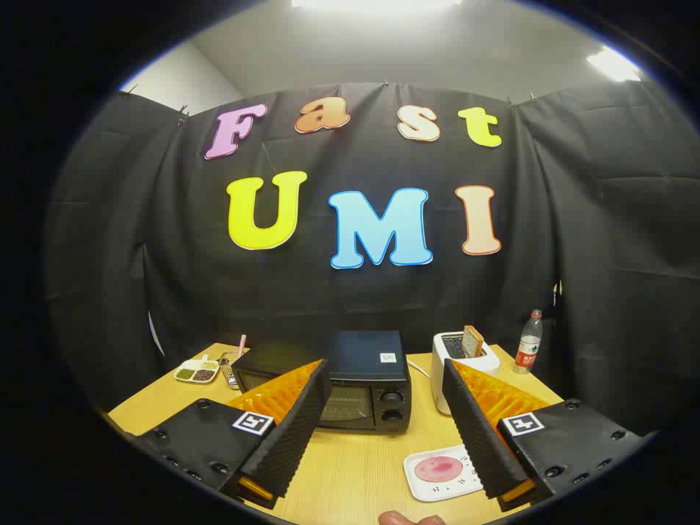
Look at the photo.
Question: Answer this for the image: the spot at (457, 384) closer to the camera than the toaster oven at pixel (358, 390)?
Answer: yes

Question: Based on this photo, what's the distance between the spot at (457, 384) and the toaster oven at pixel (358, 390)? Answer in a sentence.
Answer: Taking depth into account, the spot at (457, 384) and the toaster oven at pixel (358, 390) are 26.9 centimetres apart.

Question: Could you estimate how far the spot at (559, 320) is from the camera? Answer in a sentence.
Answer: The camera sees the spot at (559, 320) at a depth of 59.7 centimetres.

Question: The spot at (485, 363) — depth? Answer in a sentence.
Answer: The depth of the spot at (485, 363) is 33.7 centimetres.

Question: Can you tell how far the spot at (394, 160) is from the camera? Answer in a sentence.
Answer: From where the picture was taken, the spot at (394, 160) is about 76.0 centimetres away.

